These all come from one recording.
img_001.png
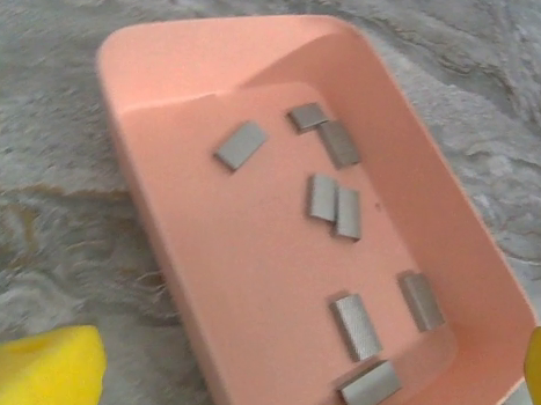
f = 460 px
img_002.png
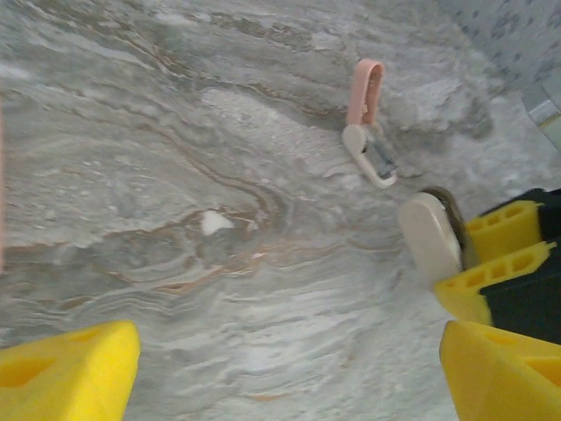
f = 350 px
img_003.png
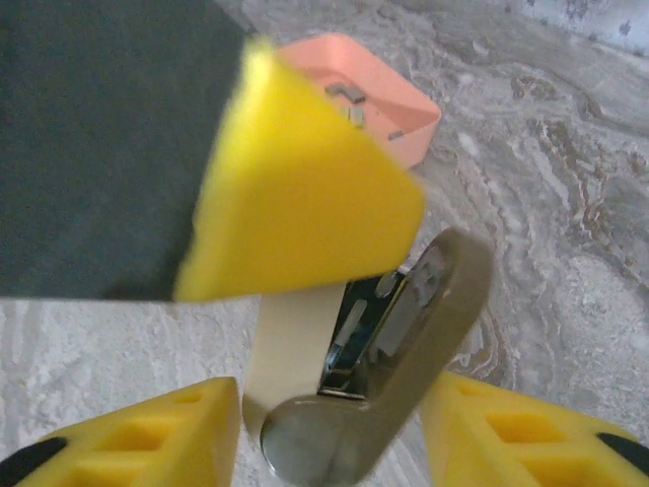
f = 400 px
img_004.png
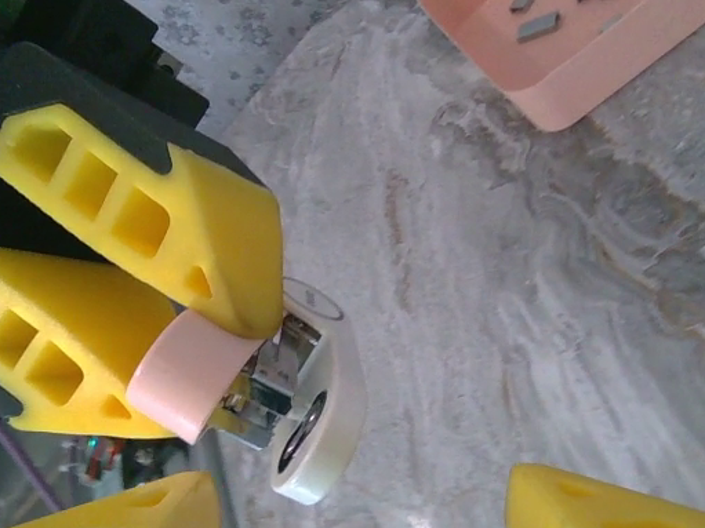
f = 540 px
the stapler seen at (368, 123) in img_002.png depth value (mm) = 322
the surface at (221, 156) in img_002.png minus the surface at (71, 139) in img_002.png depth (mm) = 40
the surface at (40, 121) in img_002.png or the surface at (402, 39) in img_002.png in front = surface at (40, 121) in img_002.png
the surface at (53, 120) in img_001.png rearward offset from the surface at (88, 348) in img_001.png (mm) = 100
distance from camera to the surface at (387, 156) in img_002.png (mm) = 318
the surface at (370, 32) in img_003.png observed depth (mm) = 495
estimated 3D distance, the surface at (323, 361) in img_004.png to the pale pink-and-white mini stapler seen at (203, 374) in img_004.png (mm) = 37
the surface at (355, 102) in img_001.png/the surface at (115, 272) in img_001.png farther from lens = surface at (355, 102) in img_001.png
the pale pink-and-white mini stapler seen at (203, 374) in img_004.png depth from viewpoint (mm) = 94
